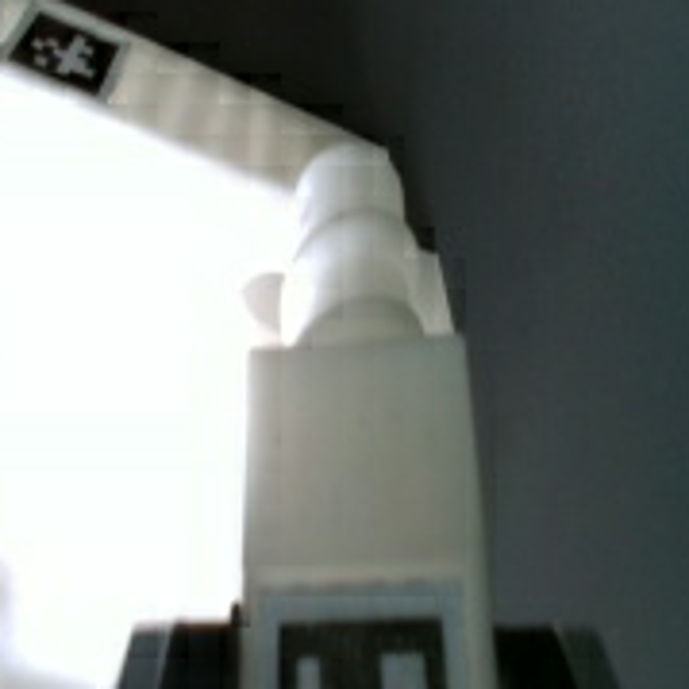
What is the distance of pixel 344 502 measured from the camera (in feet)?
0.237

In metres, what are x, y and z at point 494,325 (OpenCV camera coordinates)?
(0.046, -0.003, 0.190)

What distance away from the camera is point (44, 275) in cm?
17.4

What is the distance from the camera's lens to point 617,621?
23.3 cm

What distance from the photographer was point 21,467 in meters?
0.195

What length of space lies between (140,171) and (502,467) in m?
0.131

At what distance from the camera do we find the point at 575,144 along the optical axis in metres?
0.173

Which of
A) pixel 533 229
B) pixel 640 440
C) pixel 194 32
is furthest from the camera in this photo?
pixel 640 440

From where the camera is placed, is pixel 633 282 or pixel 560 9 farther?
pixel 633 282

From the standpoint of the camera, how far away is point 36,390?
7.34 inches

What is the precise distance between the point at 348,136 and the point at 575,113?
0.204 feet

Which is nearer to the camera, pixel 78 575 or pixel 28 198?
pixel 28 198

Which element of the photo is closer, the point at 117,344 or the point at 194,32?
the point at 194,32

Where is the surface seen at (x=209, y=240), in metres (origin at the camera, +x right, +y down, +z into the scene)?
(-0.039, -0.017, 0.174)

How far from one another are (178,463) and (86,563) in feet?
0.138

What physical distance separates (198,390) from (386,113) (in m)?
0.076

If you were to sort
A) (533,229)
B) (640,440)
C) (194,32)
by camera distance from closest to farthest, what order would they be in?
(194,32)
(533,229)
(640,440)

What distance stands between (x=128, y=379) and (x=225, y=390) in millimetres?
30

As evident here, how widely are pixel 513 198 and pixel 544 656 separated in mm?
111

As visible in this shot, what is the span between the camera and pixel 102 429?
0.192m

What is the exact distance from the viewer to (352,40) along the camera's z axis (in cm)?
16.0

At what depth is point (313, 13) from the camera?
0.158 meters

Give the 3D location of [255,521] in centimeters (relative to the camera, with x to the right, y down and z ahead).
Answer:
(-1.1, 1.2, 7.2)
